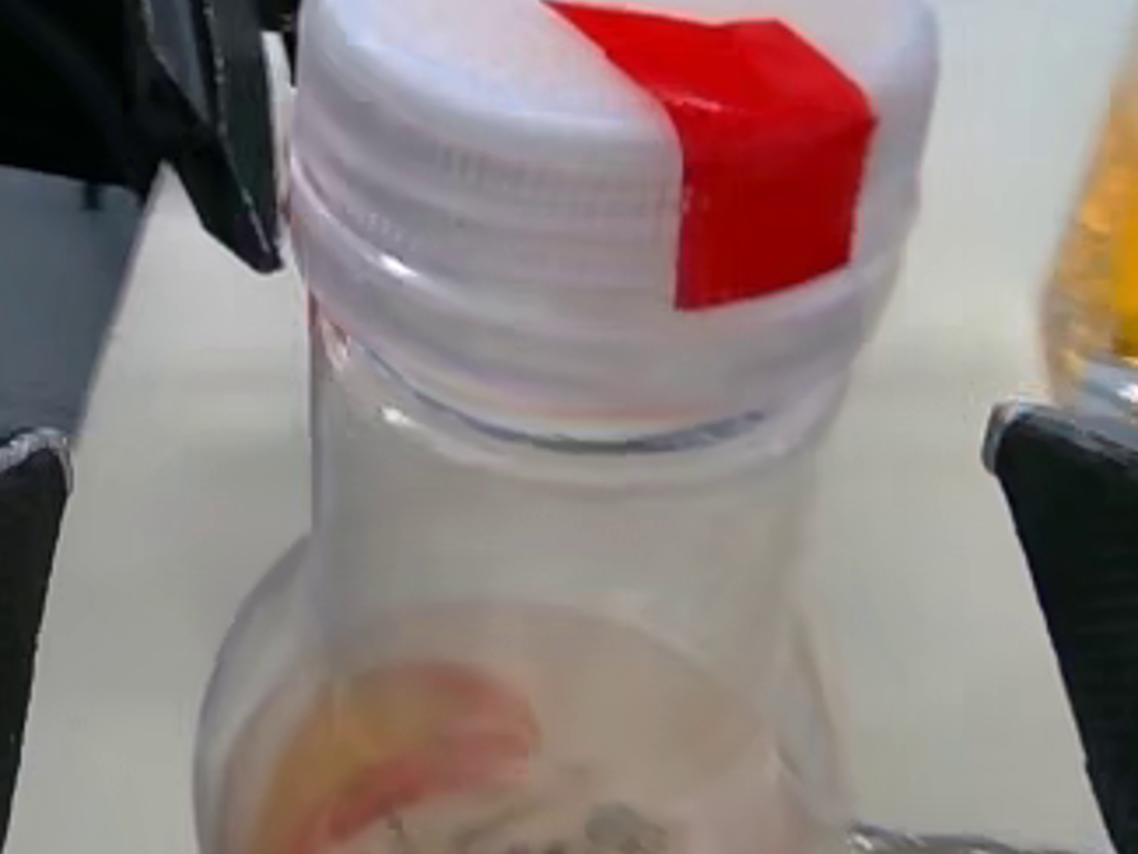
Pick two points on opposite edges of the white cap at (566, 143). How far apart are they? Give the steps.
Physical size ≈ 3.5 cm
Edge pixels: (294, 121), (915, 172)
Size in pixels = √((915 - 294)² + (172 - 121)²) = 623 px
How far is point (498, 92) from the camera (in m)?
0.069
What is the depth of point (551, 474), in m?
0.083
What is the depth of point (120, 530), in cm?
30.4
